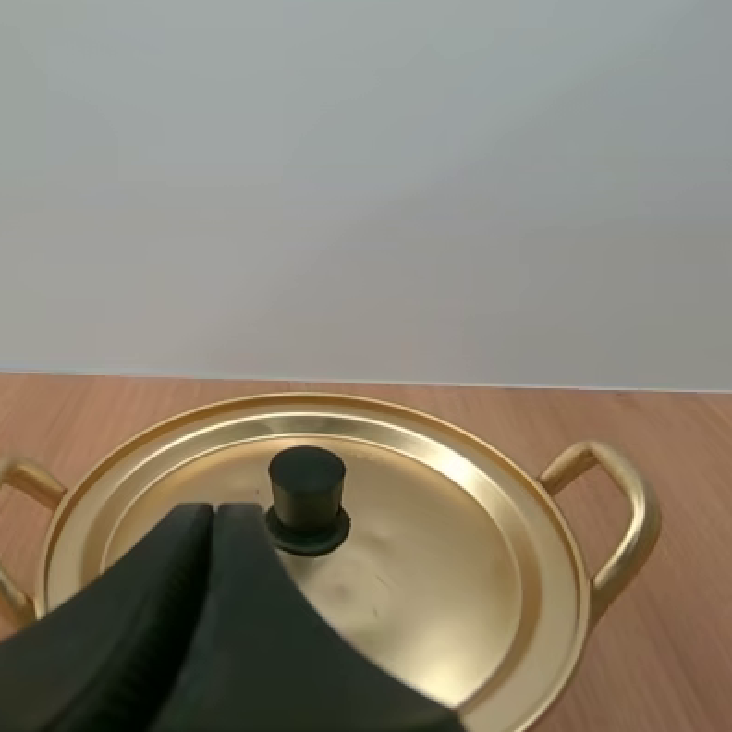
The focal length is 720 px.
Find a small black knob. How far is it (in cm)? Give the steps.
Position in the image: (305, 520)
Endpoints: (307, 446), (307, 555)
Size in pixels = 555 - 446 = 109 px
Physical size ≈ 3.3 cm
Distance from the camera = focal length · physical size / size in pixels = 720 · 3.3 / 109 = 21.8 cm
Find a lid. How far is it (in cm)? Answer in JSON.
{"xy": [453, 583], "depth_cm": 21.8}
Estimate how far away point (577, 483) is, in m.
0.366
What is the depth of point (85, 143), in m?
0.380
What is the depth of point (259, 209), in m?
0.397
